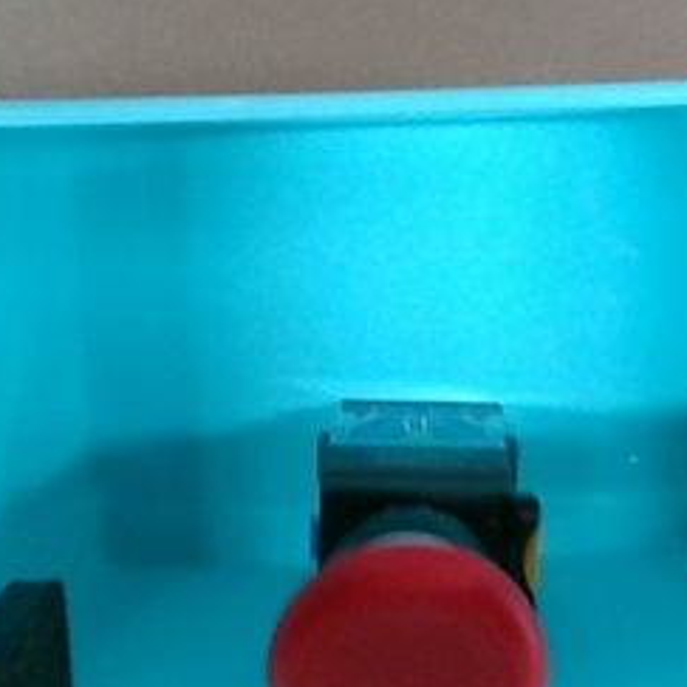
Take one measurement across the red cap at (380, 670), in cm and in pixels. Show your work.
Actual size: about 3.7 cm
Endpoints: (269, 670), (547, 670)
Apparent size = 547 - 269 = 278 px
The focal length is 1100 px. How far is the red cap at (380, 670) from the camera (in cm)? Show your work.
Distance = focal length * actual size / apparent size = 1100 * 3.7 / 278 = 14.6 cm
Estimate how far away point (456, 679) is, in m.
0.15
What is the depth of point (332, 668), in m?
0.15
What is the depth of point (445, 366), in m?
0.22
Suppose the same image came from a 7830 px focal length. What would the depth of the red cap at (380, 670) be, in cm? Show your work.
Distance = focal length * actual size / apparent size = 7830 * 3.7 / 278 = 104.2 cm
